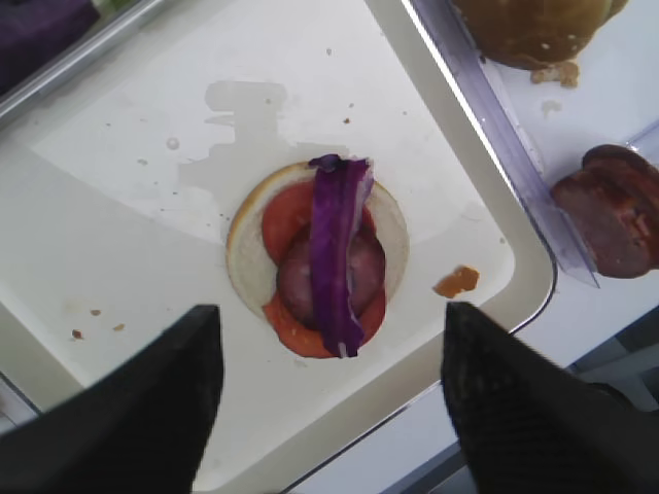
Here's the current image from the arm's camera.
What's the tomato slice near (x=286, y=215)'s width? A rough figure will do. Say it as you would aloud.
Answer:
Two centimetres.
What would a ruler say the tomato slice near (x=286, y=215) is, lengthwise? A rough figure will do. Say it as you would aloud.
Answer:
Four centimetres.
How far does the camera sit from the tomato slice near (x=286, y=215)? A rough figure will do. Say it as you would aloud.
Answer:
Twenty-four centimetres.
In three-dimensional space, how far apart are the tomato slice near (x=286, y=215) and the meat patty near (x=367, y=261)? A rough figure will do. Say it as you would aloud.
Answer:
Four centimetres.
